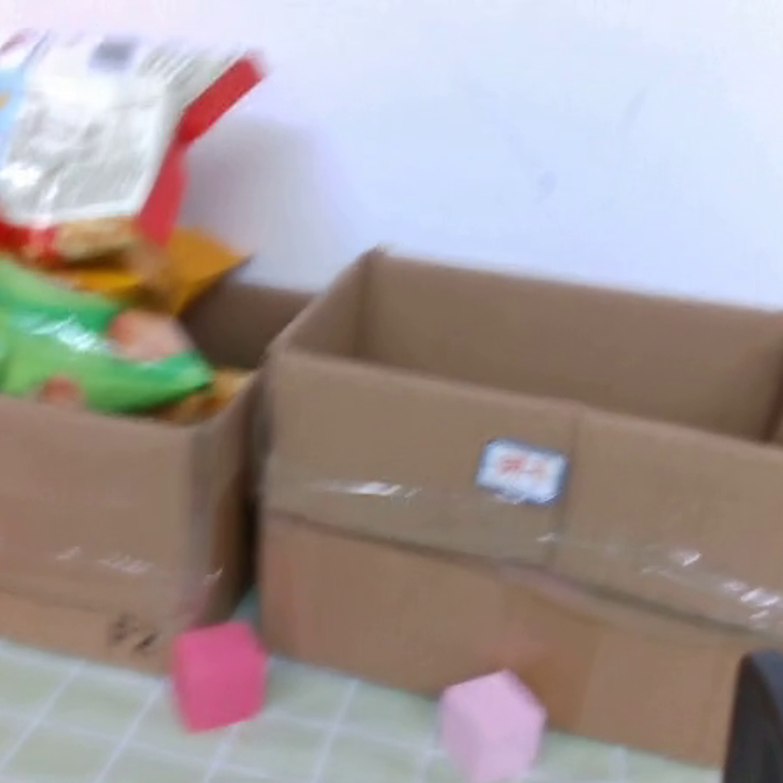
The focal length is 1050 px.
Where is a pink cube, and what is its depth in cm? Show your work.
Position in the image: (493, 719)
Edges: (478, 678), (509, 780)
Apparent span = √((509 - 478)² + (780 - 678)²) = 107 px
Real span ≈ 4.7 cm
Depth = focal length × real span / apparent span = 1050 × 4.7 / 107 = 46.1 cm
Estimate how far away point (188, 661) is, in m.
0.48
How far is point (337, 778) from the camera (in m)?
0.47
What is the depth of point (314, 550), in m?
0.50
